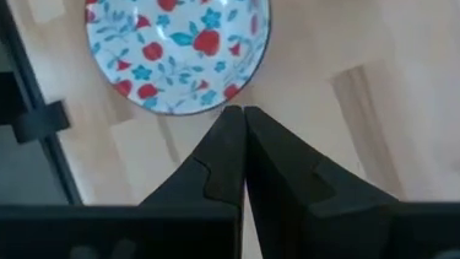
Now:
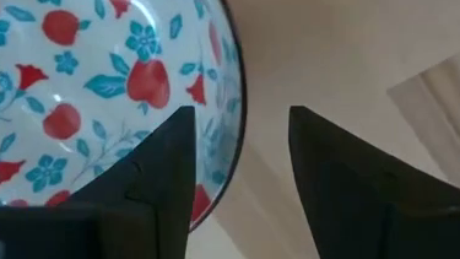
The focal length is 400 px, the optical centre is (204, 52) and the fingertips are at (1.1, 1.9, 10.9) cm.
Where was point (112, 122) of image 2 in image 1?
[180, 58]
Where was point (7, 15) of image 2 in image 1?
out of view
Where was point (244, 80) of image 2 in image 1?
[265, 48]
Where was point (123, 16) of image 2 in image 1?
[204, 4]
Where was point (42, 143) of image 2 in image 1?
[140, 58]
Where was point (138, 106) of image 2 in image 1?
[197, 53]
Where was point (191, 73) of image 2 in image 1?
[234, 40]
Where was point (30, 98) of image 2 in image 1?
[139, 34]
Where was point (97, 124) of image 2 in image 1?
[171, 58]
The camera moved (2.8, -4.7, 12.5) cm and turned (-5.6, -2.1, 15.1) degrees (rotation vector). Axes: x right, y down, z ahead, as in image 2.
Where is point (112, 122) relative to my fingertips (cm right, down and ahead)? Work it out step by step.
Same point in image 1: (180, 58)
Lens distortion: small
Corrected for the turn = (180, 58) rotated by (5.6, 2.1, -15.1) degrees = (192, 23)
Shift in y = 23 − 122 = -99 px
Pixels from centre = 23 − 52 = -29 px
Depth = (focal length × move down − pixels from centre × move ahead) ÷ shift = (400 × (-4.7) − (-29) × 12.5) ÷ (-99) = (-1880 − (-362.5)) ÷ (-99) = -1517.5 ÷ (-99) = 15.3 cm
Right of the camera = (x − centre x) × depth ÷ focal length = (112 − 204) × 15.3 ÷ 400 = -3.5 cm
Down from the camera = (y − centre y) × depth ÷ focal length = (122 − 52) × 15.3 ÷ 400 = 2.7 cm
From the fingertips = (right, down, depth) − fingertips = (-3.5, 2.7, 15.3) − (1.1, 1.9, 10.9) = (-4.6, 0.8, 4.4) cm
Is that point where the fingertips would close? no
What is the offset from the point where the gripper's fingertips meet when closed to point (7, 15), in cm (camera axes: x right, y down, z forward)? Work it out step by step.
Same point in image 1: out of view, so can't triangulate
Estimated depth ≈ 14.9 cm
Right of the camera = (x − centre x) × depth ÷ focal length = (7 − 204) × 14.9 ÷ 400 = -7.3 cm
Down from the camera = (y − centre y) × depth ÷ focal length = (15 − 52) × 14.9 ÷ 400 = -1.4 cm
From the fingertips = (right, down, depth) − fingertips = (-7.3, -1.4, 14.9) − (1.1, 1.9, 10.9) = (-8.4, -3.3, 4.0) cm
Is that point where the fingertips would close? no
